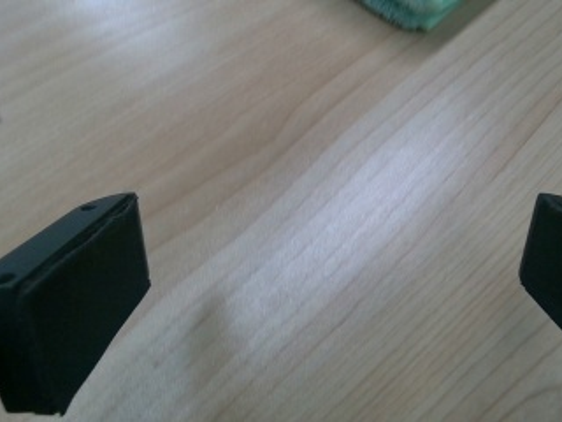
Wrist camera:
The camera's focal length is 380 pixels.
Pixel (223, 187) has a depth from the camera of 14 centimeters.
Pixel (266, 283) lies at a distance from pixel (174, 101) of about 9 centimeters.
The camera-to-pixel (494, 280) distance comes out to 12 centimeters.
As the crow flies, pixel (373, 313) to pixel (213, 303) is 5 centimeters.
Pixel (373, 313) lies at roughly 12 centimeters from the camera.
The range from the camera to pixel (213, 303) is 12 centimeters.
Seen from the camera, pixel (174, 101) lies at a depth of 16 centimeters.
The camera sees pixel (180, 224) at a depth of 14 centimeters.
